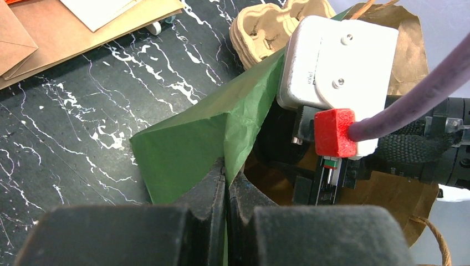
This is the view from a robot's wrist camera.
Can you estimate how long the red block located at (333, 120) is in centimeters? Leave out the unit.
Answer: 1.9
Determine whether the red block located at (333, 120) is narrower than 2.5 cm.
Answer: Yes
The red block located at (333, 120) is how far from the camera in centimeters? Leave out the unit.
Answer: 9.5
